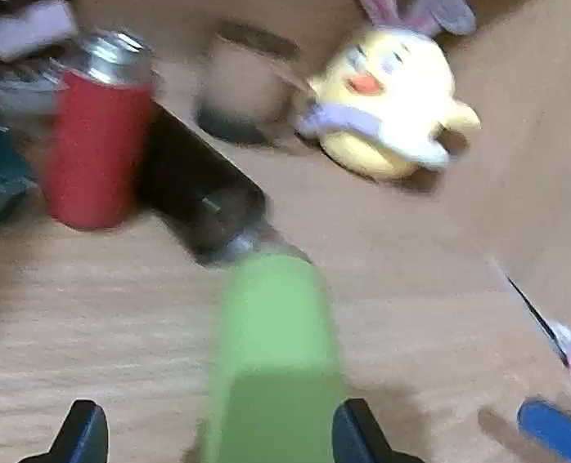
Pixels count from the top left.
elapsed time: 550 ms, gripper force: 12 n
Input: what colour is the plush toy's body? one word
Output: yellow
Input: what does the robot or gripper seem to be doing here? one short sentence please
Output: it seems to be lining up its gripper with the green object on the table.
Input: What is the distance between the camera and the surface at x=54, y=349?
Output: Approximately 9.1 in
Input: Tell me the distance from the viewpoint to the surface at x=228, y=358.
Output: Approximately 8.6 in
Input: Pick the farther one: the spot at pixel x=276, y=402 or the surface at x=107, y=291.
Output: The surface at x=107, y=291
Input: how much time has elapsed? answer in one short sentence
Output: the elapsed time is 550 ms.
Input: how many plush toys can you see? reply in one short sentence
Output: there is one plush toy.
